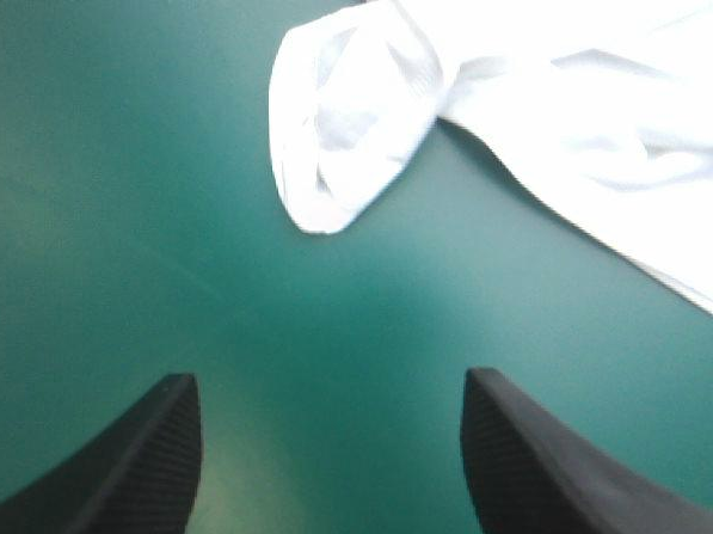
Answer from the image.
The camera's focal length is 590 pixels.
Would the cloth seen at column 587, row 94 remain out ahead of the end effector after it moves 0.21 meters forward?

No.

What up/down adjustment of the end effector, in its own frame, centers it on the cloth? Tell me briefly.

Nudge it 0.048 meters up.

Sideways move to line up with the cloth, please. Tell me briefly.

About 0.107 meters right.

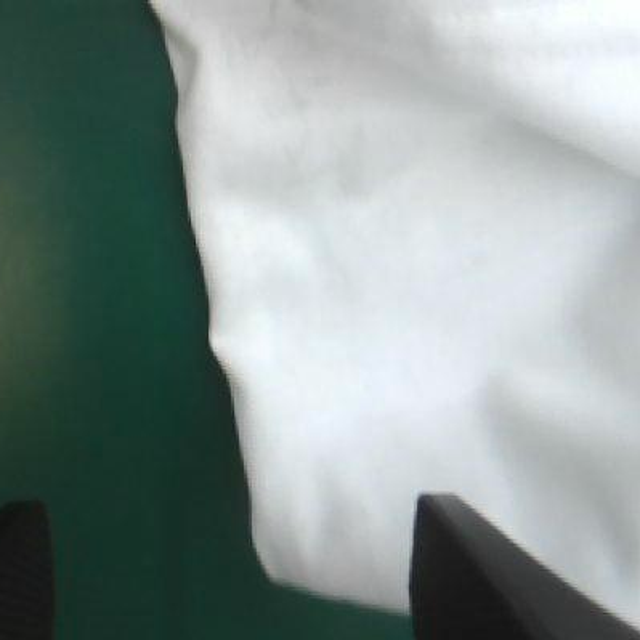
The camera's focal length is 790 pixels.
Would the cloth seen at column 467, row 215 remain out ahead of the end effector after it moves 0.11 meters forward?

No.

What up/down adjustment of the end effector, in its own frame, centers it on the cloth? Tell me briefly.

Nudge it 0.040 meters up.

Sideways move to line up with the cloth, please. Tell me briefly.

About 0.048 meters right.

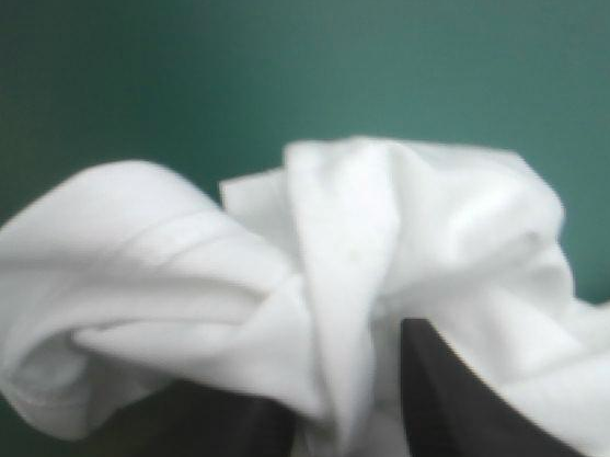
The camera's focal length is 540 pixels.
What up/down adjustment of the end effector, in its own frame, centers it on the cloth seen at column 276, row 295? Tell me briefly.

Nudge it 0.019 meters up.

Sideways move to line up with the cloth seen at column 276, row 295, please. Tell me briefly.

About 0.016 meters left.

